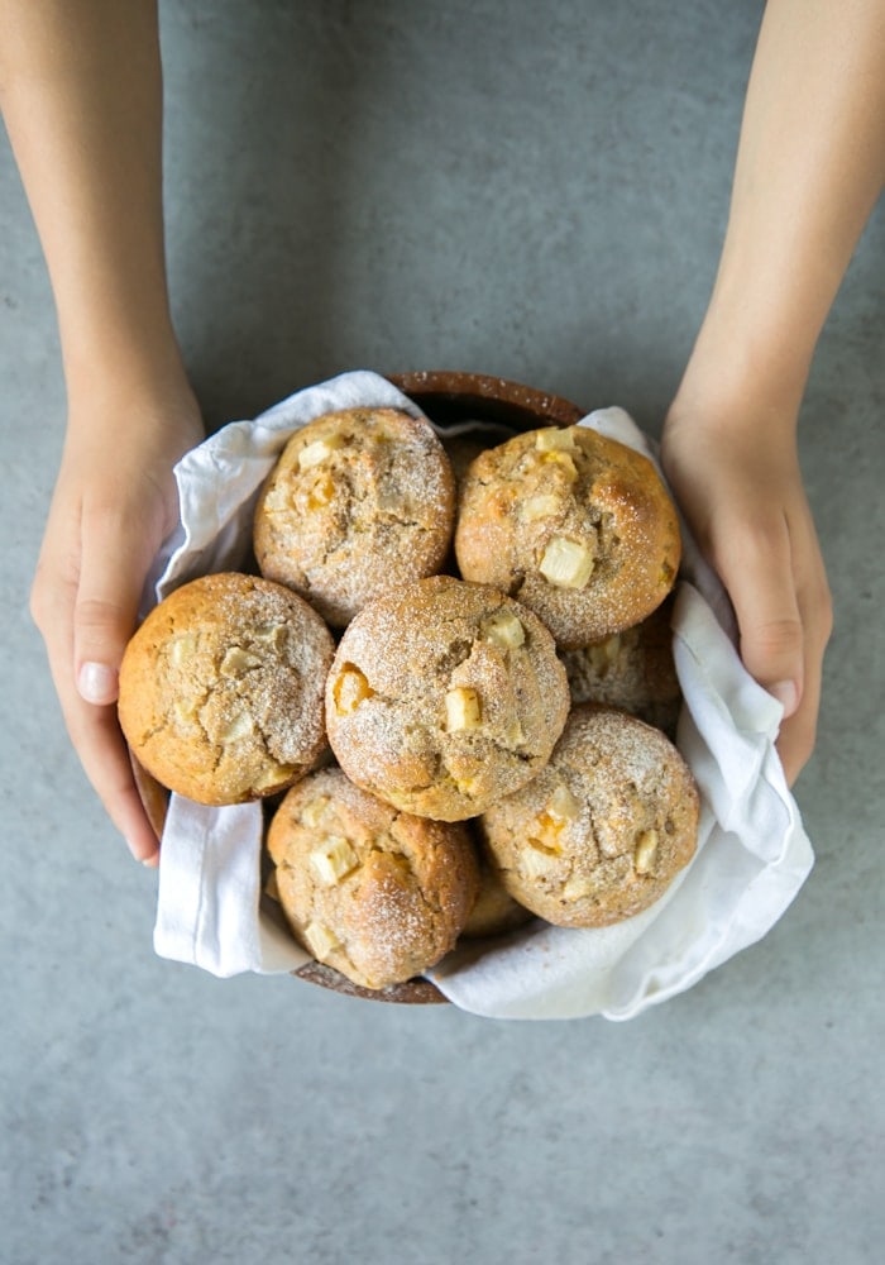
Q1. How far away from the viewer does the spot at pixel 424,18 sit? (in cm)
A1. That's 58.4 centimeters.

Q2. How far away from the viewer does the golden brown muffin at 445,697 sit? (in cm)
A2. That's 44.2 centimeters.

Q3. How far away from the viewer does the white cloth napkin sit? (in cm)
A3. That's 50.7 centimeters.

Q4. How far away from the viewer does the wooden bowl sit? (in cm)
A4. That's 52.4 centimeters.

Q5. How far away from the viewer does the spot at pixel 381,209 sit? (in cm)
A5. That's 58.5 centimeters.

Q6. How far away from the viewer does the basket of muffins sit? (in cm)
A6. That's 44.2 centimeters.

Q7. Compute the depth of the spot at pixel 211,736 in camera coordinates. (in cm)
A7. Approximately 45.8 centimeters.

